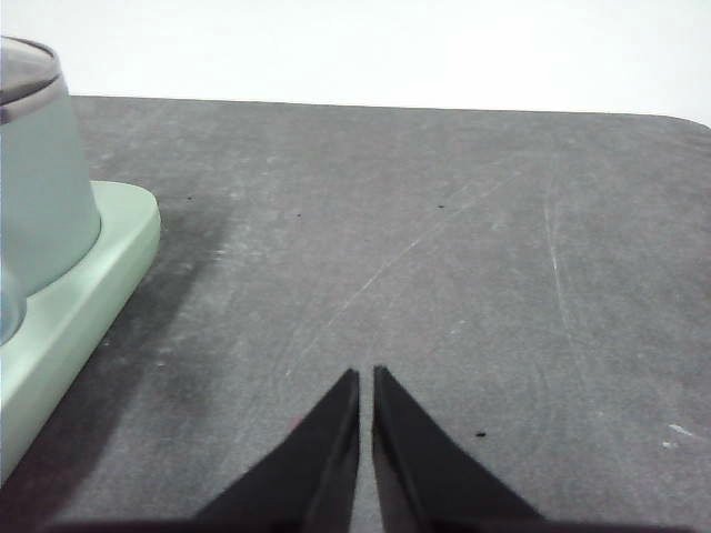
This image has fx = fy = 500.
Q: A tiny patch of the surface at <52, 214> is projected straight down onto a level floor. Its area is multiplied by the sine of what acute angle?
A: 1°
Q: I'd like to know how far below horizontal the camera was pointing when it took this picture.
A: 35°
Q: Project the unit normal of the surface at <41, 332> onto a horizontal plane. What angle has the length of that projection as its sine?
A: 15°
